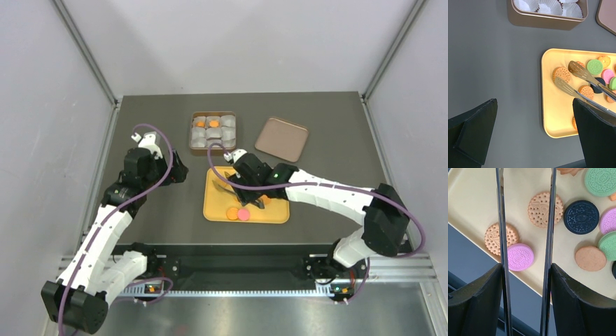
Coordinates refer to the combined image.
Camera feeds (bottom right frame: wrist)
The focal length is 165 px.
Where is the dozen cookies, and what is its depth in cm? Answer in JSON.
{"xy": [581, 217], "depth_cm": 21.4}
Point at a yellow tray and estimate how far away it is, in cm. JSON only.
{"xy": [468, 188], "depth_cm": 22.7}
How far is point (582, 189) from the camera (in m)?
0.216
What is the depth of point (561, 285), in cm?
9.9
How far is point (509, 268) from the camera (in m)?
0.244
